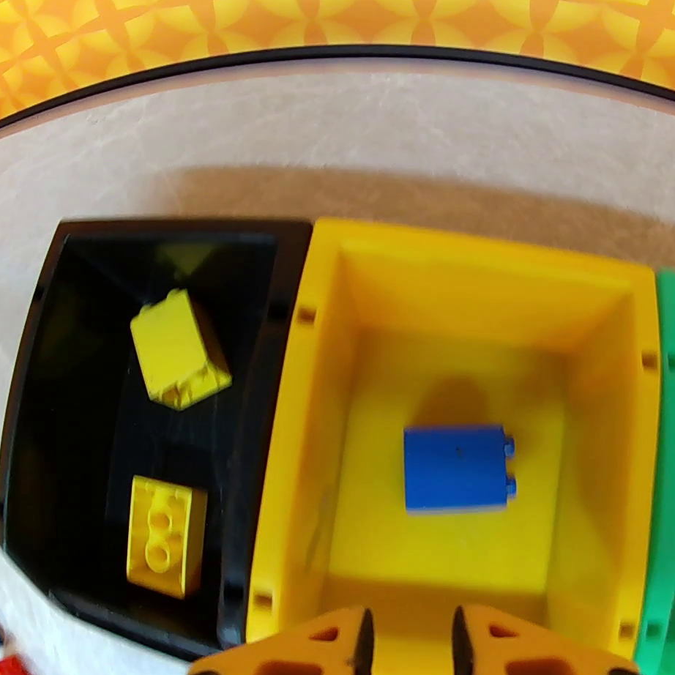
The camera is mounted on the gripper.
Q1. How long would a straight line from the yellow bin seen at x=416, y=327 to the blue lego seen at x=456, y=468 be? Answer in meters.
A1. about 0.069 m

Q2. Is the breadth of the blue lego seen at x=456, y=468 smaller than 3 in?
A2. yep

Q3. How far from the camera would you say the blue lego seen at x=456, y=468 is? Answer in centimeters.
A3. about 18.2 cm

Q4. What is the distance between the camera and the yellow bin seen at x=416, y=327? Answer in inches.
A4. about 8.7 in

